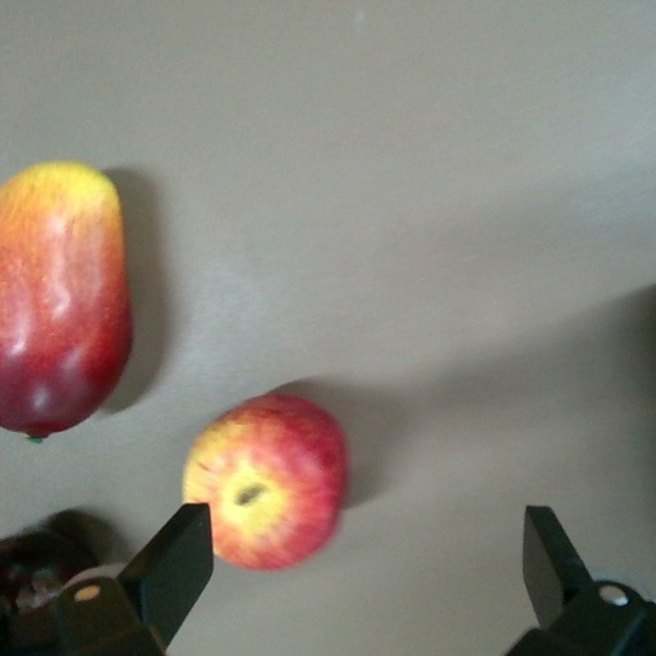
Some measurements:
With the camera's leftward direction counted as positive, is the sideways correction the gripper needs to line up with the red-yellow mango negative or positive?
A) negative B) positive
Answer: B
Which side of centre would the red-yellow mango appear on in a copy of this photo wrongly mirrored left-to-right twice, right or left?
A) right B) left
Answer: B
